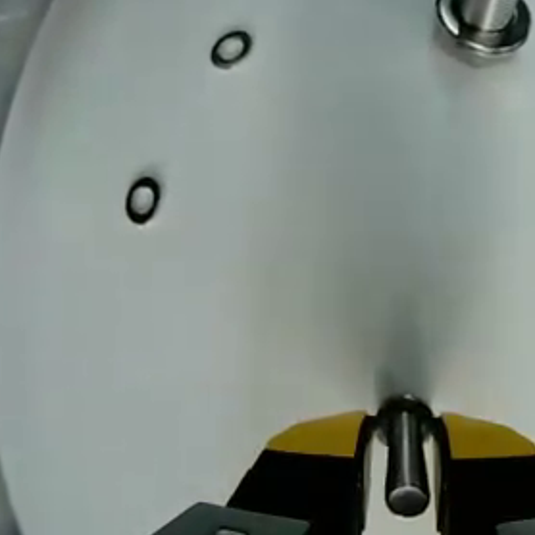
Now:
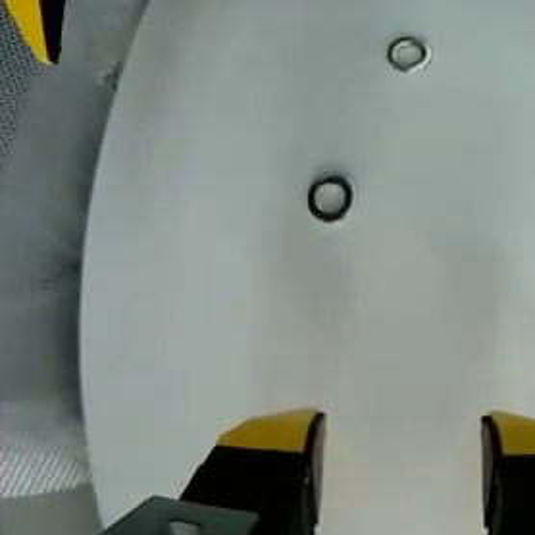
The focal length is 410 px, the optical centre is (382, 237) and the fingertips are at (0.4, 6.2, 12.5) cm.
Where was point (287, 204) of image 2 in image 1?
[109, 207]
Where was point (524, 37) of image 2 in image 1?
[358, 21]
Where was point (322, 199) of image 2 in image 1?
[136, 201]
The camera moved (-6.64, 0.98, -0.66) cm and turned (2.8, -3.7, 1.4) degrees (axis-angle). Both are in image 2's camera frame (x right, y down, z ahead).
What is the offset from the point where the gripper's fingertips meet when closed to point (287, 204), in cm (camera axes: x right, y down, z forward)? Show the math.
Match in image 1: (109, 207)
Lens distortion: too large to triangulate
Depth by eye ≈ 15.9 cm
Right of the camera = (x − centre x) × depth ÷ focal length = (287 − 382) × 15.9 ÷ 410 = -3.7 cm
Down from the camera = (y − centre y) × depth ÷ focal length = (204 − 237) × 15.9 ÷ 410 = -1.3 cm
From the fingertips = (right, down, depth) − fingertips = (-3.7, -1.3, 15.9) − (0.4, 6.2, 12.5) = (-4.1, -7.5, 3.4) cm
Between the fingers? no
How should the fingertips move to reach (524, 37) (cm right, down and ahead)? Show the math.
Match in image 1: (358, 21)
Lens distortion: too large to triangulate
Depth by eye ≈ 16.4 cm
Right of the camera ≈ 6.5 cm
Down from the camera ≈ -9.2 cm
From the fingertips = (right, down, depth) − fingertips = (6.5, -9.2, 16.4) − (0.4, 6.2, 12.5) = (6.1, -15.4, 3.9) cm
Between the fingers? no
